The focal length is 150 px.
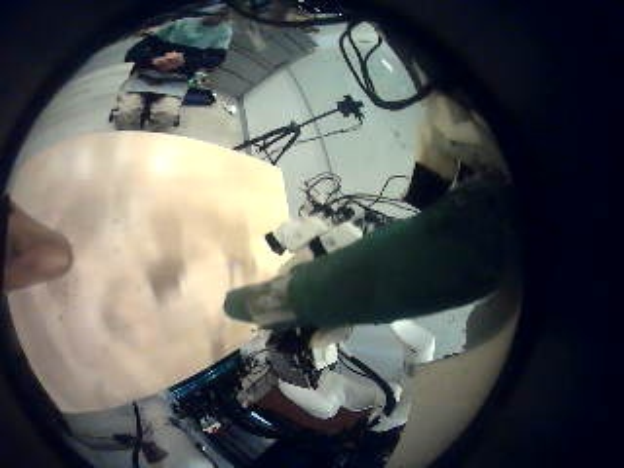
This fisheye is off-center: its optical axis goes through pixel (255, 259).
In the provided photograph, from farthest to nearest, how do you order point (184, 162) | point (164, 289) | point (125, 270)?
point (184, 162)
point (164, 289)
point (125, 270)

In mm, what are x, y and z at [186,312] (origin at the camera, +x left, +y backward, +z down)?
(204, -377, 153)

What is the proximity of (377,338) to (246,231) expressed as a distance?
1.318m

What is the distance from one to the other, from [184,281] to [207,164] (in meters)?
0.392

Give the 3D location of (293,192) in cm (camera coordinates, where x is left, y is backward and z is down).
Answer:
(-31.0, -117.2, -58.5)

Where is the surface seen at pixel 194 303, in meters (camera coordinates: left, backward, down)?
(0.185, -0.396, 0.128)

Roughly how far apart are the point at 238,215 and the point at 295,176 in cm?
91.0

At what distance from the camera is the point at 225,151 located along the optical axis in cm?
47.9

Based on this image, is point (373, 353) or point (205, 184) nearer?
point (205, 184)

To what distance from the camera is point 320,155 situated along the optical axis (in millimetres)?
938

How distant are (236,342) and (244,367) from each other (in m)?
0.204

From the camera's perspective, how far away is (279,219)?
0.716 metres

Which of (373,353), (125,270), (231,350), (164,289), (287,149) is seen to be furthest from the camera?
(373,353)

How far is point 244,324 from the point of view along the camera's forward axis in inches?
20.84

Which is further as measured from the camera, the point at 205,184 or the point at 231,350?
the point at 231,350

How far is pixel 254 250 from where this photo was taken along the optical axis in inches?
22.88

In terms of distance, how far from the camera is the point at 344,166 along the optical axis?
84.8 cm

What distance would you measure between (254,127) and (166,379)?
2061mm

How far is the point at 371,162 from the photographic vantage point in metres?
0.708

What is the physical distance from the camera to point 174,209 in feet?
1.182

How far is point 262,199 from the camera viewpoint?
24.52 inches

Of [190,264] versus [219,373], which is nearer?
[190,264]

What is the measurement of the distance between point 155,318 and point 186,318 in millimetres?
89
